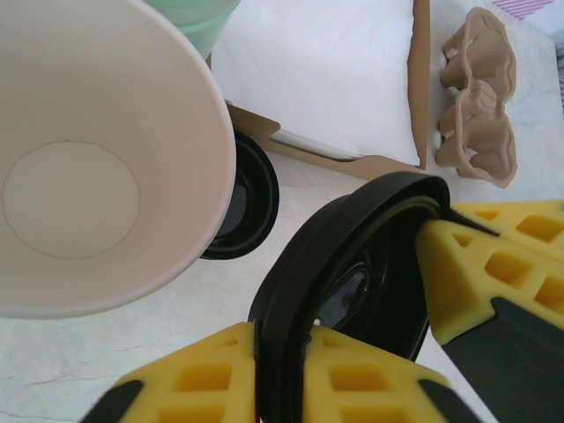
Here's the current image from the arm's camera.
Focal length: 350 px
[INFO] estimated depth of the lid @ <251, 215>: 0.254 meters
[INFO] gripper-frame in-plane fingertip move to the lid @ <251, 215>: 0.019 meters left / 0.041 meters down
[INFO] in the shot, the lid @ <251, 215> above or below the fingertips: above
